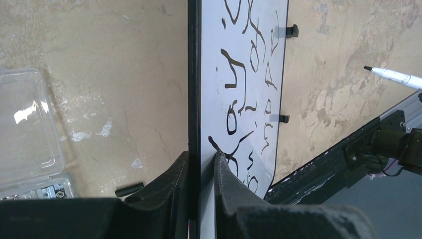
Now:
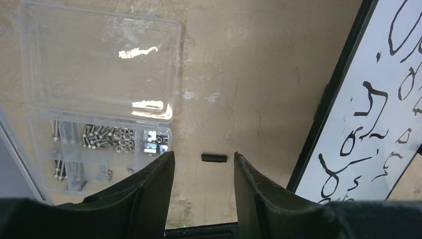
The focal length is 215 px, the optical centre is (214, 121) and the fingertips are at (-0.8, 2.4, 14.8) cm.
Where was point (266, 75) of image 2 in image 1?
[150, 94]
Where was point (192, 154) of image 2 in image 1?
[106, 194]
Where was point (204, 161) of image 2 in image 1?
[120, 197]
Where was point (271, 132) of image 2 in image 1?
[177, 144]
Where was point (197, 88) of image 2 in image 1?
[85, 127]
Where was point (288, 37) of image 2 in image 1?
[155, 55]
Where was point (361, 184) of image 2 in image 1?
[255, 160]
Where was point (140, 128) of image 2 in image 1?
[27, 189]
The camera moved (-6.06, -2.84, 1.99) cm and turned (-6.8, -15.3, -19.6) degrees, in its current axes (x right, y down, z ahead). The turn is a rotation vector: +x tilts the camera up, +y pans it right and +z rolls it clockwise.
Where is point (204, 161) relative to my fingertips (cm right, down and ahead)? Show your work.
Same point in image 1: (120, 197)
Lens distortion: small
With the camera's turn undone = (120, 197) rotated by (6.8, 15.3, 19.6) degrees = (170, 142)
Disparity in x = 170 - 204 = -34 px
Pixels from centre = 170 - 214 = -44 px
Depth = (focal length × move right - pixels from centre × move ahead) / disparity = (215 × (-6.06) - (-44) × 1.99) / (-34) = (-1302.9 - (-87.56)) / (-34) = -1215.34 / (-34) = 35.7 cm
Right of the camera = (x - centre x) × depth / focal length = (204 - 214) × 35.7 / 215 = -1.7 cm
Down from the camera = (y - centre y) × depth / focal length = (161 - 121) × 35.7 / 215 = 6.6 cm
From the fingertips = (right, down, depth) - fingertips = (-1.7, 6.6, 35.7) - (-0.8, 2.4, 14.8) = (-0.9, 4.2, 20.9) cm
Is that point where the fingertips would close? no
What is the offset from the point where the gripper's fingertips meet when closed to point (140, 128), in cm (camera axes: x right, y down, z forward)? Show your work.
Same point in image 1: (27, 189)
Lens distortion: small
With the camera's turn undone = (27, 189) rotated by (6.8, 15.3, 19.6) degrees = (106, 108)
Disparity in x = 106 - 140 = -34 px
Pixels from centre = 106 - 214 = -108 px
Depth = (focal length × move right - pixels from centre × move ahead) / disparity = (215 × (-6.06) - (-108) × 1.99) / (-34) = (-1302.9 - (-214.92)) / (-34) = -1087.98 / (-34) = 32.0 cm
Right of the camera ≈ -11.2 cm
Down from the camera ≈ 1.0 cm
From the fingertips = (right, down, depth) - fingertips = (-11.2, 1.0, 32.0) - (-0.8, 2.4, 14.8) = (-10.4, -1.4, 17.2) cm
Is that point where the fingertips would close? no
